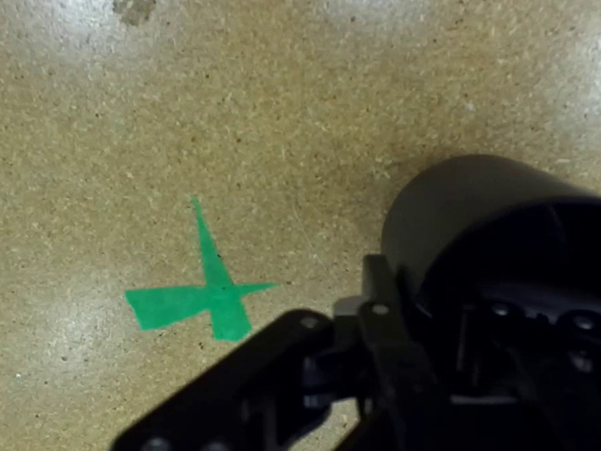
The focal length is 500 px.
So how far is point (522, 113) from point (208, 239) in centimetres? around 16.6cm
How far does point (382, 281) lie from the point of view of this shot in centimetres? around 14.6cm
How far is point (584, 5) from me, looking through this camera in centimetres? around 21.5cm
